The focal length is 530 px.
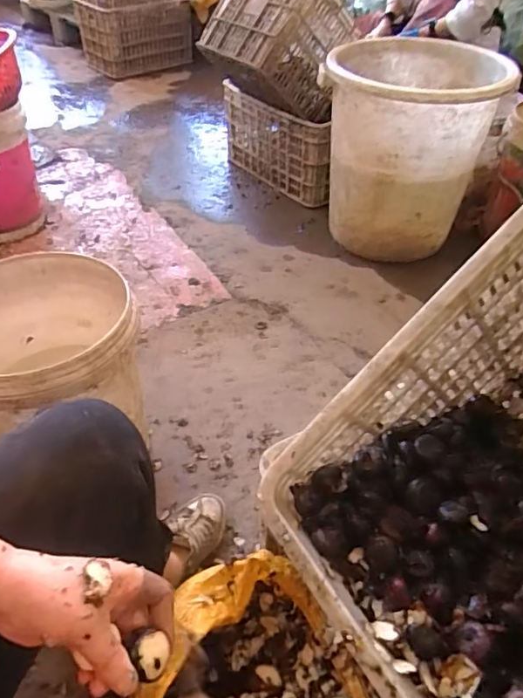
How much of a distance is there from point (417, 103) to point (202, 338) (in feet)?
2.42

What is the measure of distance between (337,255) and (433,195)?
1.026ft

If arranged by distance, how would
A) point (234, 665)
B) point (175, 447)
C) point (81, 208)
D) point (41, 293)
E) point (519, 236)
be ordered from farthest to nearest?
1. point (81, 208)
2. point (175, 447)
3. point (41, 293)
4. point (234, 665)
5. point (519, 236)

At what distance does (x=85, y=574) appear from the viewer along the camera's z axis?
366 mm

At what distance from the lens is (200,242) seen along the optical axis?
1.66m

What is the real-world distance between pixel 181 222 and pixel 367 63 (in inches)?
28.54

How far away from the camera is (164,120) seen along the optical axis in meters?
2.42

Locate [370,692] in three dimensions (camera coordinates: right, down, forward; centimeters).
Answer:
(11.3, 35.8, 55.5)

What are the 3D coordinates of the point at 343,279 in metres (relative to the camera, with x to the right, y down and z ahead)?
(0.229, -0.195, 1.511)

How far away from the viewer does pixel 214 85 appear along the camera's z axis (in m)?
2.60

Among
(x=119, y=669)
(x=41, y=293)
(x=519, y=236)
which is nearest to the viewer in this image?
(x=119, y=669)

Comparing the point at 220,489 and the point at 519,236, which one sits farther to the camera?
the point at 220,489

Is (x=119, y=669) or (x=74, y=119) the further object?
(x=74, y=119)

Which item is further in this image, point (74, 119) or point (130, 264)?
point (74, 119)

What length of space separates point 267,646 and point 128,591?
1.103 ft

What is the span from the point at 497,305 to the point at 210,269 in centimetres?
106.3

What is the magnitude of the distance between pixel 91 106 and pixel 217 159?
2.758ft

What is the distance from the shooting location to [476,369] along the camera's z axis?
66.9 cm

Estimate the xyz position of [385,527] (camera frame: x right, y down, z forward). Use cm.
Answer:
(12.9, 18.6, 55.7)

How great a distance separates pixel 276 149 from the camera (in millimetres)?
1831

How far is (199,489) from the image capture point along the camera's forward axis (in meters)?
1.00

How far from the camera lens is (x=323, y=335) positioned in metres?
1.35

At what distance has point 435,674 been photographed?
464mm
